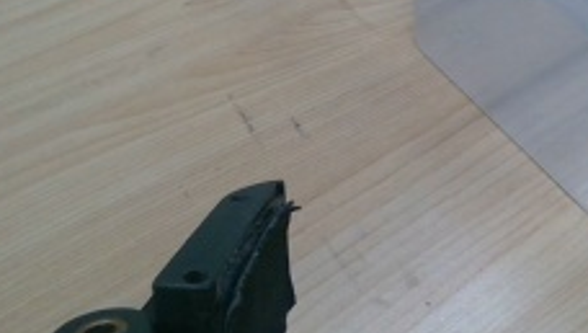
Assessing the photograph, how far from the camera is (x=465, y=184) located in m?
0.254

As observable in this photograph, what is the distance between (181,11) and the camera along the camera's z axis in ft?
1.144

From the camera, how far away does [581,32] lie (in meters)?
0.190

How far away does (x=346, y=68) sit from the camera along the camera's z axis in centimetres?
30.6

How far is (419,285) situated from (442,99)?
10.5cm

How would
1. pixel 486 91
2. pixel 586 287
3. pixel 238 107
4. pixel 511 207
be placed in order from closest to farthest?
pixel 586 287 < pixel 511 207 < pixel 486 91 < pixel 238 107

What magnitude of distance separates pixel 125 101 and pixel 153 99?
0.015 metres

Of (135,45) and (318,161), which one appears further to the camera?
(135,45)

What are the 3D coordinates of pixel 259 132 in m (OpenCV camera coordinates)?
(-0.016, -0.017, 0.288)

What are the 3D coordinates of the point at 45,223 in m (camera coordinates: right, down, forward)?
(-0.111, 0.026, 0.274)

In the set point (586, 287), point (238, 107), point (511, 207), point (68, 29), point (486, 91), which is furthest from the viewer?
point (68, 29)

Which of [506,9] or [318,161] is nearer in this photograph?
[506,9]

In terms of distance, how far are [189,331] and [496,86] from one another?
221mm

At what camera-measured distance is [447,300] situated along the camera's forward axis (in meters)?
0.224

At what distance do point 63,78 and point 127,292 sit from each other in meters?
0.139

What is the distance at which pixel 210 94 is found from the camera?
308 mm

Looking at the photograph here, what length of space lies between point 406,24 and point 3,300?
24.0 cm

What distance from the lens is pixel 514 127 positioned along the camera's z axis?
25.7 centimetres

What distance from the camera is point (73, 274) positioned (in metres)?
0.257

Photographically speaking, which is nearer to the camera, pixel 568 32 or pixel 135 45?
pixel 568 32

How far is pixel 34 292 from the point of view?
25.5cm

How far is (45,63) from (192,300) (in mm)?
302

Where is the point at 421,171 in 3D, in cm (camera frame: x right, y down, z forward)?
(6.1, 0.2, 26.1)
